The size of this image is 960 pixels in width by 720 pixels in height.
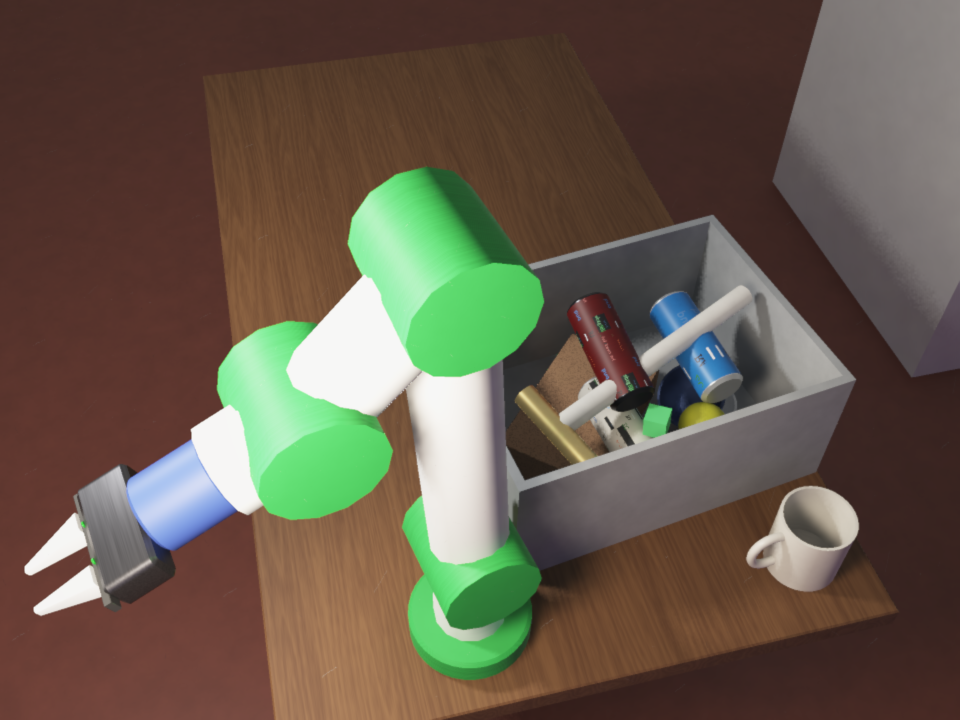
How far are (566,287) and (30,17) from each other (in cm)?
282.0

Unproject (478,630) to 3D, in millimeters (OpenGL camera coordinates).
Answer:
(-2, -272, -1014)

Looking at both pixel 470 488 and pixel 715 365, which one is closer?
pixel 470 488

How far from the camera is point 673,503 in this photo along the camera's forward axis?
113.6 centimetres

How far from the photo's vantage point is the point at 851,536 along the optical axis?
1078 millimetres

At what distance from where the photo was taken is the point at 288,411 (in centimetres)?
68.7

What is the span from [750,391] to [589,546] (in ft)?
1.069

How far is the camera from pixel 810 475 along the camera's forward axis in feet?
3.997

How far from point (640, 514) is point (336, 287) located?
0.562 m

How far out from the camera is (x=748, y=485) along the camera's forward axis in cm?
117.7

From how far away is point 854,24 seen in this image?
2.279m

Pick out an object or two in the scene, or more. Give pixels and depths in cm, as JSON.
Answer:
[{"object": "cube", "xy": [656, 421], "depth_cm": 110.4}, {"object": "can", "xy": [702, 351], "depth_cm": 114.9}]

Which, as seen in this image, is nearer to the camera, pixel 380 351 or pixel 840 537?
pixel 380 351

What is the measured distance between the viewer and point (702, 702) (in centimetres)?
177.8

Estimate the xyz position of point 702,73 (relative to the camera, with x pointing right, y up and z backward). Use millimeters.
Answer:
(696, 896, -3150)

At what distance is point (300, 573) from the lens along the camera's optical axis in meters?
1.120

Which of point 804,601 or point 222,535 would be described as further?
point 222,535

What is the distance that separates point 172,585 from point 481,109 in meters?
1.060
